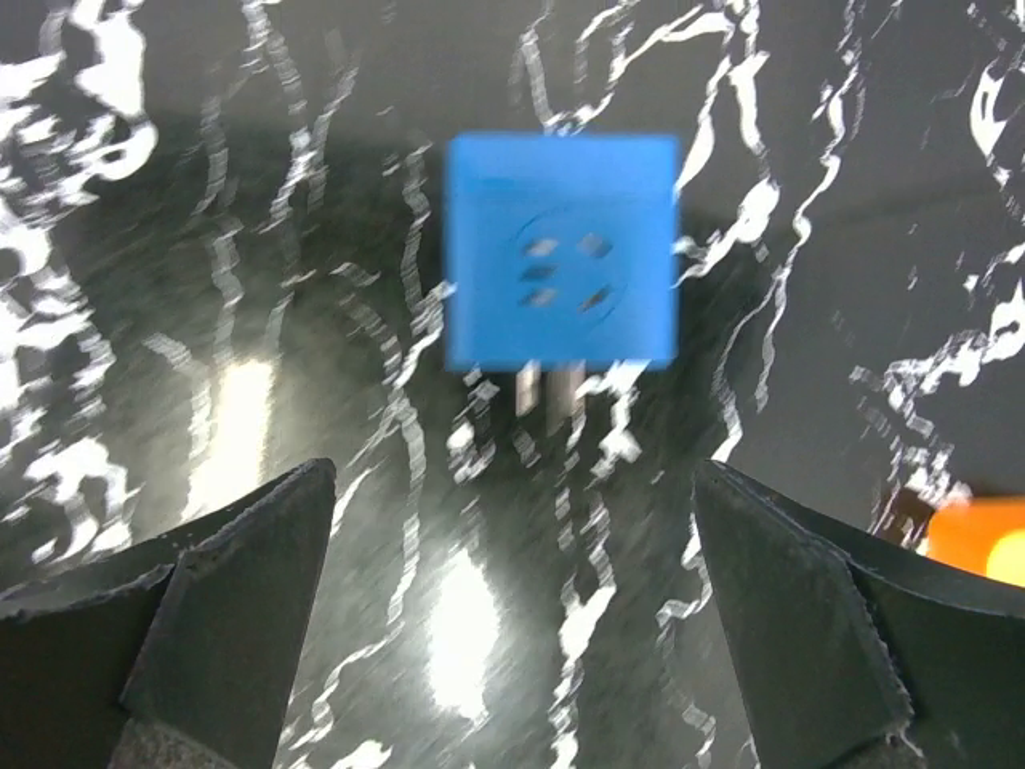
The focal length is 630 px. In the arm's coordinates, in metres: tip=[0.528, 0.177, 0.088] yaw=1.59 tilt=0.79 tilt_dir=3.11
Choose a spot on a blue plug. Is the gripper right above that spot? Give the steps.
Blue plug: at (561, 223)
Going straight down, the gripper lands at: (504, 427)
Offset right in the image: about 0.013 m
Offset up in the image: about 0.061 m
Image right, in the arm's axes = (cos(yaw), sin(yaw)) = (cos(1.59), sin(1.59)) = (-0.019, 1.000)
Image up, in the arm's axes = (-sin(yaw), cos(yaw)) = (-1.000, -0.019)
Move = offset right * image right + offset up * image up = 0.013 * (-0.019, 1.000) + 0.061 * (-1.000, -0.019) = (-0.061, 0.012) m
Goal = tip + move = (0.528, 0.177) + (-0.061, 0.012) = (0.467, 0.189) m
Distance to move = sqrt((-0.061)^2 + 0.012^2) = 0.062 m
Lined up (within 0.02 m)? 0.062 >= 0.02, so no
